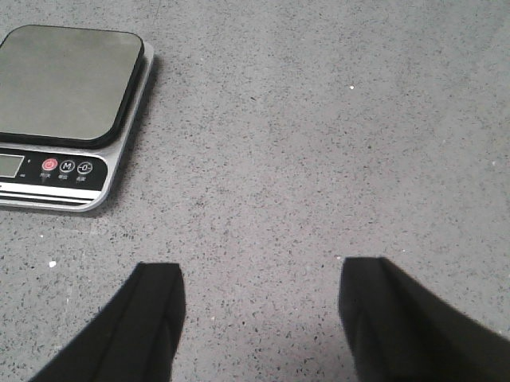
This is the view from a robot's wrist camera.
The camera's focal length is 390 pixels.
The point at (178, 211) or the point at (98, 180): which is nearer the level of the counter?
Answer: point at (178, 211)
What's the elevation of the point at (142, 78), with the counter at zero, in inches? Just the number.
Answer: 0.9
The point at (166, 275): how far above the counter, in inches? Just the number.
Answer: 7.5
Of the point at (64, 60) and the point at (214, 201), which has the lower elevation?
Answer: point at (214, 201)
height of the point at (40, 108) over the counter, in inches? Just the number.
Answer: 1.4
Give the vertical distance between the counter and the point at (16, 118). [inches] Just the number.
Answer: 1.4
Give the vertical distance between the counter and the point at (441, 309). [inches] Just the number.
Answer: 8.3
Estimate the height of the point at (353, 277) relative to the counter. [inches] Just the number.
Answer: 7.6
